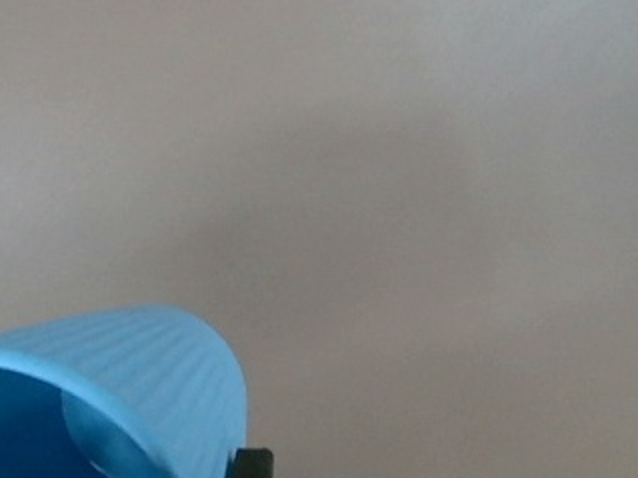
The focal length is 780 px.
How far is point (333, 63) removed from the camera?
49.7cm

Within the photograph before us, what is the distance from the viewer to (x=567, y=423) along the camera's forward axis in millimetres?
535

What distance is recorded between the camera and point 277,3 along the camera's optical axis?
19.35 inches

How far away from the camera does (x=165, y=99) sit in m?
0.516

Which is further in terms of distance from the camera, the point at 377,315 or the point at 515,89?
the point at 377,315

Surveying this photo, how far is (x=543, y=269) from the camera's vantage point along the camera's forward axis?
0.512 m

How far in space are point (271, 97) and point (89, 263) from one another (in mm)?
179

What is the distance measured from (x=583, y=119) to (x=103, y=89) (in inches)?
12.39

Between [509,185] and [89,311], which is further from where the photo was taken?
[89,311]

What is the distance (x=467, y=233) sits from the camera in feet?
1.683

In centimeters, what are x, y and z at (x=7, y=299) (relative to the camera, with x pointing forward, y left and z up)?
(56.5, 23.2, -4.5)

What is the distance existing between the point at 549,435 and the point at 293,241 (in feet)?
0.717

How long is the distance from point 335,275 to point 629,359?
0.200 m

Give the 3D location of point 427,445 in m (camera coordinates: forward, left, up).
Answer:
(0.552, -0.075, -0.144)

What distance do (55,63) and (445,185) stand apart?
10.90 inches

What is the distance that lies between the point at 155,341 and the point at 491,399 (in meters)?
0.396

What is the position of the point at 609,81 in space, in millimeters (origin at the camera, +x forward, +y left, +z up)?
(479, -177, 97)

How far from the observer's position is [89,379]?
0.123 m

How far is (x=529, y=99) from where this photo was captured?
48.8cm

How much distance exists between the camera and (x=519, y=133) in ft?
1.619
